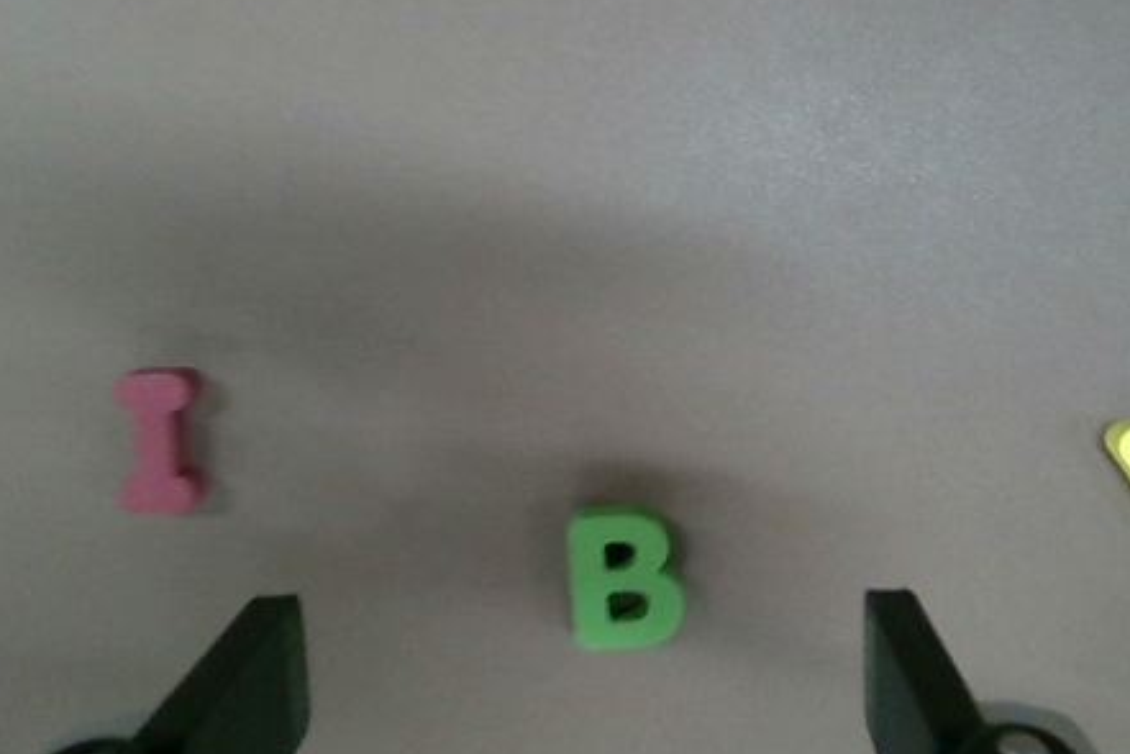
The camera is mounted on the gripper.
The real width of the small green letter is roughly 23 mm.
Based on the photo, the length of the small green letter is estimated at 33 mm.
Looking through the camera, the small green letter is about 223 mm away.
